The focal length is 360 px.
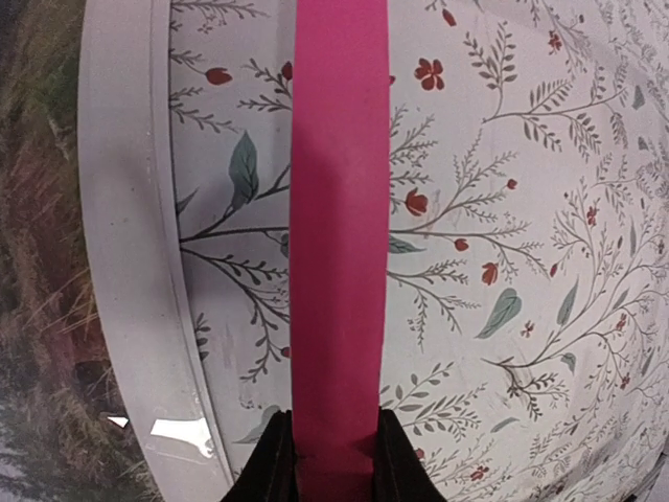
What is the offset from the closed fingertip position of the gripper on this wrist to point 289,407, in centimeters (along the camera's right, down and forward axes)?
(-1.9, 1.9, 5.1)

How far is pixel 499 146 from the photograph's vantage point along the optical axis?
0.16 m

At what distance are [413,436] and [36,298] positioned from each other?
0.19m

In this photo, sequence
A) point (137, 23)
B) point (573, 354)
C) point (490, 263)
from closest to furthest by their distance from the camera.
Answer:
point (137, 23) < point (490, 263) < point (573, 354)

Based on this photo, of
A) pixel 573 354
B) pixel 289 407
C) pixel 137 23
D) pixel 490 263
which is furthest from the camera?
pixel 573 354

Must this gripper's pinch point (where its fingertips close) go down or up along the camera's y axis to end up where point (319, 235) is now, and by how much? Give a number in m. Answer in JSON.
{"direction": "up", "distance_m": 0.054}

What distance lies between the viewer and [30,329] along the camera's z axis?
0.352ft

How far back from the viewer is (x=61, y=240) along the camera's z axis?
0.11 meters

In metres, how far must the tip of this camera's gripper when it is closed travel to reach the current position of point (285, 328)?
0.05

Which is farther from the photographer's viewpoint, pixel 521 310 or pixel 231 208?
pixel 521 310

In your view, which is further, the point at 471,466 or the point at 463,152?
the point at 471,466

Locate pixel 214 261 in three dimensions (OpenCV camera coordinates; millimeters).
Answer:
(-44, 6, 130)

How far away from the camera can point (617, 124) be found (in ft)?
0.62

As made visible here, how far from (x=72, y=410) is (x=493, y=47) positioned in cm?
26.6

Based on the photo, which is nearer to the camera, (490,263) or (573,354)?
(490,263)

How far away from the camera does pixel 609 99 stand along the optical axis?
0.19 meters

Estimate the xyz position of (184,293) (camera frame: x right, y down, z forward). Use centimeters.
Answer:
(-5.5, 1.8, 12.6)

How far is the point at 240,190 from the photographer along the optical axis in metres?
0.13

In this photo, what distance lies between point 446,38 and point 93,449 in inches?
9.98

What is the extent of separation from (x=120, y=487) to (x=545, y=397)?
255mm

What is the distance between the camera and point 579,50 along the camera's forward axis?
0.569ft

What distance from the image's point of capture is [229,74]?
0.12 metres

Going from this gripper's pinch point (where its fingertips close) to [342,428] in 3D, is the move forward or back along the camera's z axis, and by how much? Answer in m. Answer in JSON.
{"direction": "back", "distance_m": 0.017}

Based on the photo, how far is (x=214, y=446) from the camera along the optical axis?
0.448 ft

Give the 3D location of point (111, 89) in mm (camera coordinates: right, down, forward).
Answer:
(-83, -59, 108)

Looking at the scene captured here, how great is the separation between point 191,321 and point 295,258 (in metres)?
0.08

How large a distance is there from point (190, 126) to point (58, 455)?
0.16 meters
